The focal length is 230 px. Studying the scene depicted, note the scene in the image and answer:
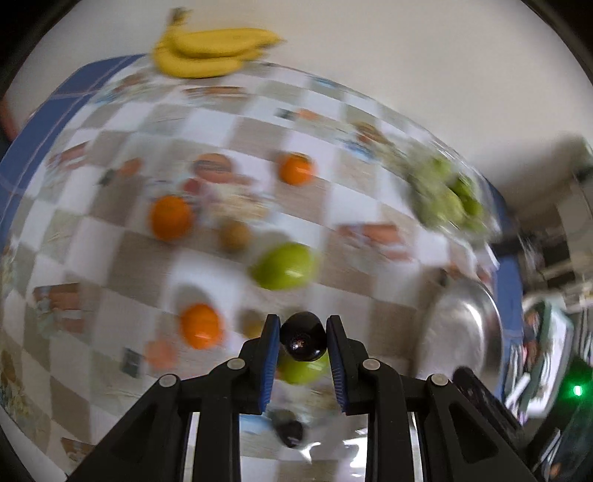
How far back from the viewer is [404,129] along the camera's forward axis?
1.100ft

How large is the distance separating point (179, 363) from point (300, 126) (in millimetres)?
304

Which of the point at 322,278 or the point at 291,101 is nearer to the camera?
the point at 322,278

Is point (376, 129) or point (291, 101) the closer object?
point (291, 101)

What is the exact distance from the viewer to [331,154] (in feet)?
0.87

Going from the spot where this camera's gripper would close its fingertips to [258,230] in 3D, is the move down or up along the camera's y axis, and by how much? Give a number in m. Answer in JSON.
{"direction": "up", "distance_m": 0.063}

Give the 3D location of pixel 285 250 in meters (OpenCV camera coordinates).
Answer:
(-0.011, -0.008, 0.182)

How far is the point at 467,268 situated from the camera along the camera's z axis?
297mm

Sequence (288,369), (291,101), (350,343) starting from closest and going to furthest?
(350,343) → (288,369) → (291,101)

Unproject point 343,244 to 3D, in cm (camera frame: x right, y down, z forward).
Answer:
(4.5, -1.7, 23.6)

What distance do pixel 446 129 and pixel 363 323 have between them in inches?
17.58

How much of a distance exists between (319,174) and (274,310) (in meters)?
0.16

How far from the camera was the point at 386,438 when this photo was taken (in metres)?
0.04

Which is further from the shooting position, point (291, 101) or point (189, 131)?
point (291, 101)

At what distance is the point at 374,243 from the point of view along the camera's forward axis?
24.8cm

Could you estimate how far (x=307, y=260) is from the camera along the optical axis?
184 mm

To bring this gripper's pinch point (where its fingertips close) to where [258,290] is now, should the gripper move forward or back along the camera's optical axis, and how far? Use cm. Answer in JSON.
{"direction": "forward", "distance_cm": 6.8}

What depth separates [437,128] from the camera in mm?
361

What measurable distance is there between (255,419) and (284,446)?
0.04 m

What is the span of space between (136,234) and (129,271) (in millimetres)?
36

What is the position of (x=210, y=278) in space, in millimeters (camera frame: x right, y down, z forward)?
(-79, 16, 189)

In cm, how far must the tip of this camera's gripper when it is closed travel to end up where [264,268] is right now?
6.4

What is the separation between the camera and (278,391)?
178 millimetres

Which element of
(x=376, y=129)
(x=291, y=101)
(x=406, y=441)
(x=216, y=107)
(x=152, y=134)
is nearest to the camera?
(x=406, y=441)

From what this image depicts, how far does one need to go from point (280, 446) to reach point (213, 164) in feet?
0.96

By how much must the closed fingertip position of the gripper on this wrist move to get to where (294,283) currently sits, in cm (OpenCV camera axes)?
(-0.5, -1.6, 5.2)

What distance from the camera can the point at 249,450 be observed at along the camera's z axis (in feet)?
0.50
